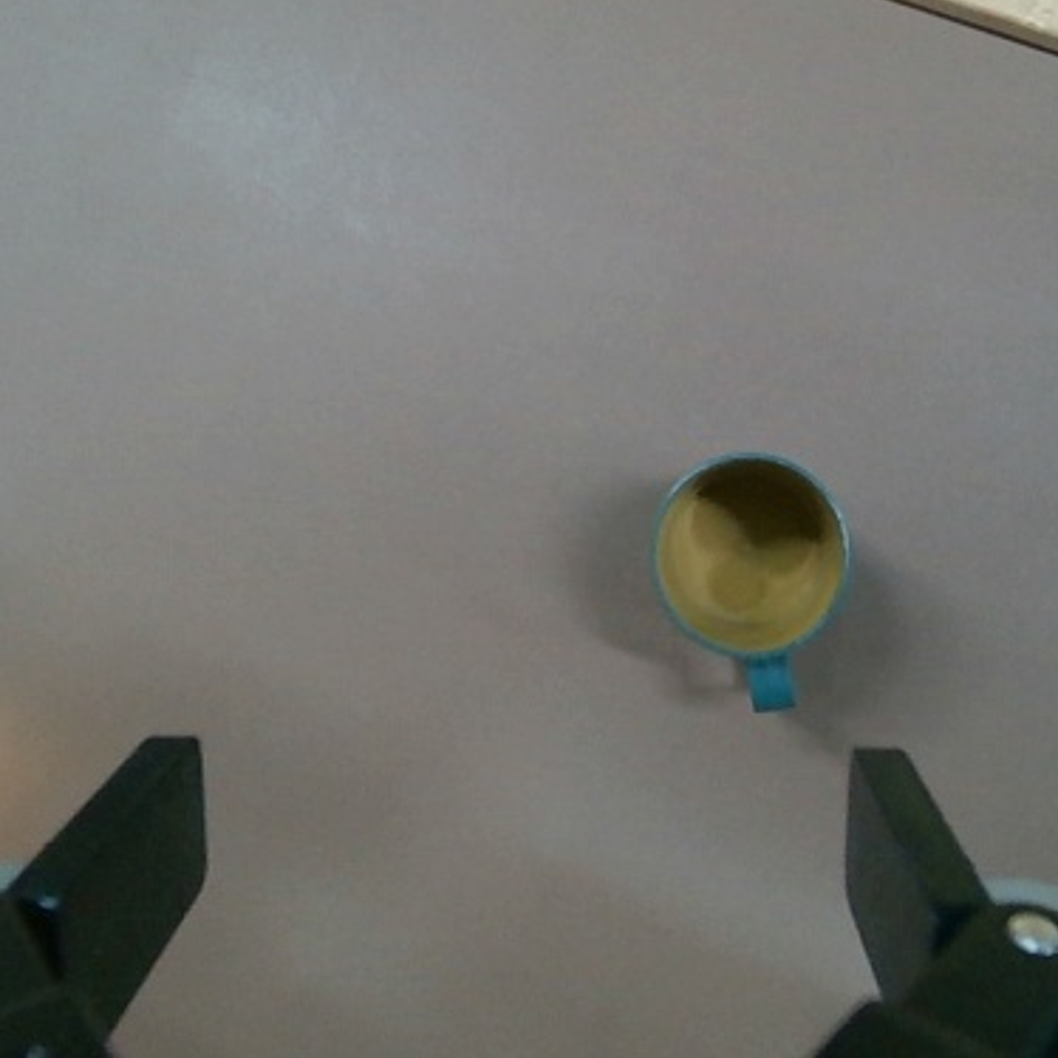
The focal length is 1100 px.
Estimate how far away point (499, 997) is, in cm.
52.6
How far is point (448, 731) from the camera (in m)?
0.55
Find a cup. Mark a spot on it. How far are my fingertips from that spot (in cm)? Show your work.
Where the fingertips would meet: at (528, 805), depth ≈ 16.4 cm
Cup: at (748, 547), depth ≈ 48.3 cm
Forward = object depth - fingertip depth = 48.3 - 16.4 = 31.9 cm
Right of the fingertips ≈ 7.7 cm
Down from the fingertips ≈ 0.6 cm
Total distance = √(forward² + right² + down²) = √(31.9² + 7.7² + 0.6²) = 32.8 cm
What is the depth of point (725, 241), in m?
0.56
